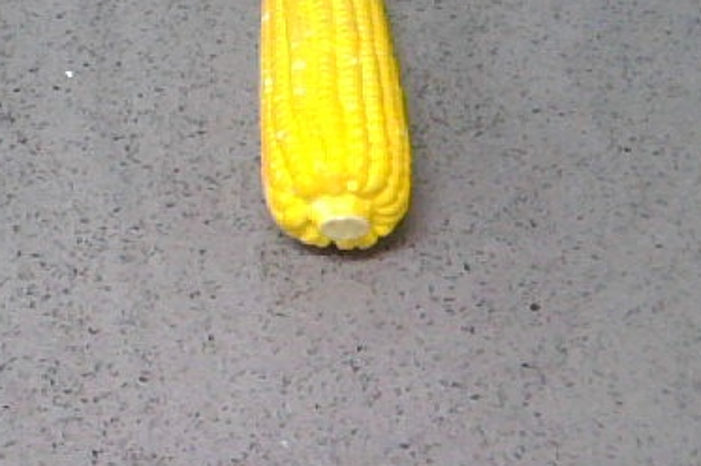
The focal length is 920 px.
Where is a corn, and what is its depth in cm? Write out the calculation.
Location: (331, 100)
Edges: (259, 78), (396, 75)
Size in the image = sqrt((396 - 259)**2 + (78 - 75)**2) = 137 px
True size ~ 4.9 cm
Distance from the camera = focal length * true size / size in the image = 920 * 4.9 / 137 = 32.9 cm
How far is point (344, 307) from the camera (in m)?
0.32
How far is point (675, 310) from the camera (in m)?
0.33
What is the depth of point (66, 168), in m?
0.35
